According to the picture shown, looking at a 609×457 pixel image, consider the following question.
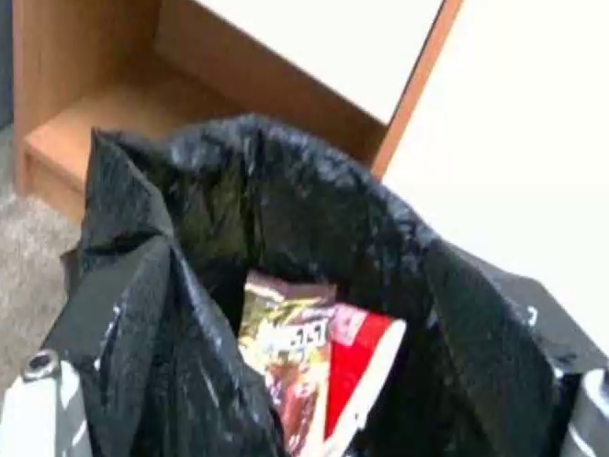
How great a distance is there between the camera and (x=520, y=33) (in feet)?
2.14

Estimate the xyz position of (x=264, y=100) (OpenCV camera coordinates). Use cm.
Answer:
(-6.8, -15.5, 73.6)

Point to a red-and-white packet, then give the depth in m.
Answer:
(364,357), 0.327 m

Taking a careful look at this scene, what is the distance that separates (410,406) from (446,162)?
0.49m

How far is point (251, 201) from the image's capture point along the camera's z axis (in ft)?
1.07

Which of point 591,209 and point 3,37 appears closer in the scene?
point 3,37

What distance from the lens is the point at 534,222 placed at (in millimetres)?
748

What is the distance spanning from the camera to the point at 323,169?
333mm

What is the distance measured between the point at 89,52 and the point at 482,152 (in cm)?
58.2

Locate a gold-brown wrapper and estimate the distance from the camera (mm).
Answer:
[287, 349], 338 mm

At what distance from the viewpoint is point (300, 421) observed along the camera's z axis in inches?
12.21

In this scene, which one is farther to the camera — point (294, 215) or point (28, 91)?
point (28, 91)

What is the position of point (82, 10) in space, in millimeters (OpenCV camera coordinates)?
(-267, -196, 526)

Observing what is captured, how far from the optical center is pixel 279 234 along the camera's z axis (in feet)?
1.14

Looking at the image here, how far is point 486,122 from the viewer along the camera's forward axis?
0.71 m

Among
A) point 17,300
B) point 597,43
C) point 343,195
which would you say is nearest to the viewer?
point 343,195

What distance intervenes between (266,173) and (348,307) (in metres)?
0.10

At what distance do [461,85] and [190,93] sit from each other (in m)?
0.41

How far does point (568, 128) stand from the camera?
685 millimetres
